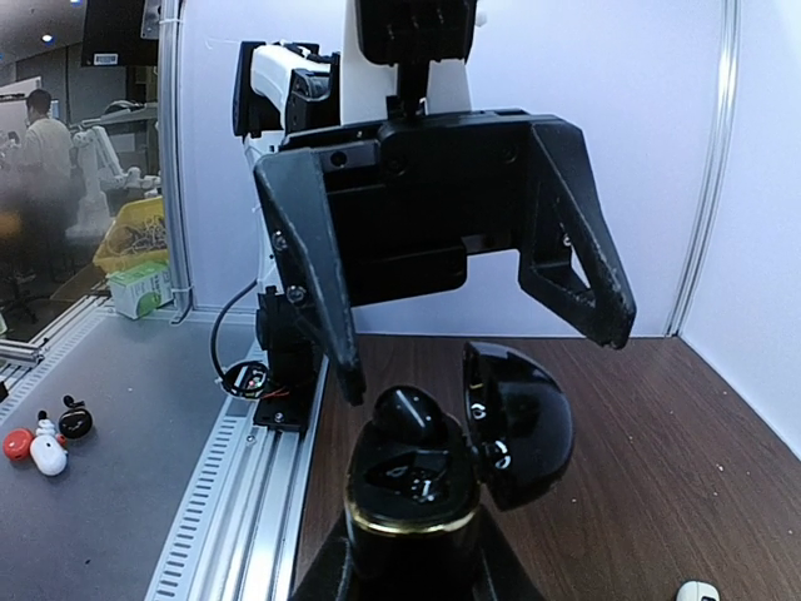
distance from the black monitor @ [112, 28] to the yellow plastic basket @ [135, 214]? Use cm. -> 49.7 centimetres.
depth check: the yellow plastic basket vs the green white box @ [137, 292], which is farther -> The yellow plastic basket.
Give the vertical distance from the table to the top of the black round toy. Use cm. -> 2.1 centimetres.
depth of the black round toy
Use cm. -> 41.0 centimetres.
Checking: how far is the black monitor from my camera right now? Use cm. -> 52.6 centimetres.
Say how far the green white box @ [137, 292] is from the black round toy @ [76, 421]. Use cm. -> 33.0 centimetres.
